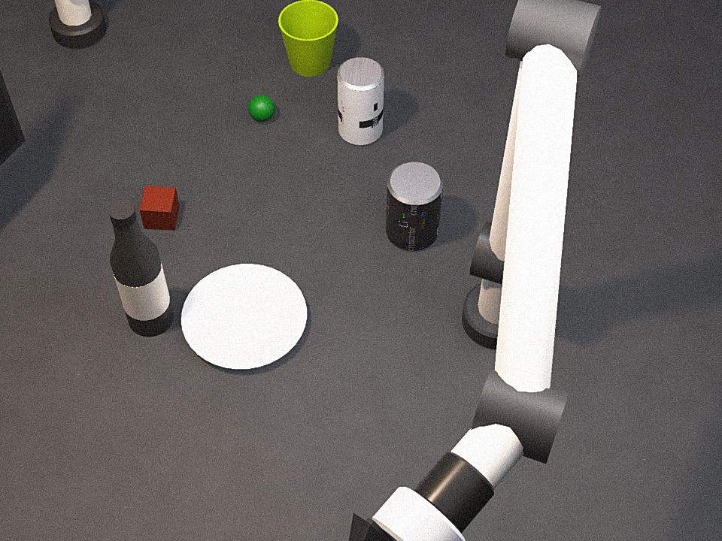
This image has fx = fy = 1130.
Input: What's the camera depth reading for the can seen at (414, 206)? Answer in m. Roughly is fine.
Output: 1.5 m
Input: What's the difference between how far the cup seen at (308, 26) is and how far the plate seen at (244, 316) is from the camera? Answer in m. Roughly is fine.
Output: 0.3 m
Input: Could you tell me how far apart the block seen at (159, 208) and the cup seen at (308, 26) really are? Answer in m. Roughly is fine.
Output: 0.4 m
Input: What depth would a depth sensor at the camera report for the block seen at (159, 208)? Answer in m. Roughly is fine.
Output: 1.5 m
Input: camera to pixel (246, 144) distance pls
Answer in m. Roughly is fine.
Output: 1.7 m
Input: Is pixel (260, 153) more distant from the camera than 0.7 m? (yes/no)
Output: yes
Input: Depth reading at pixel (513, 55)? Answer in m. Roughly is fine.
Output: 1.1 m
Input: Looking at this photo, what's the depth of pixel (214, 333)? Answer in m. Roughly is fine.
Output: 1.5 m
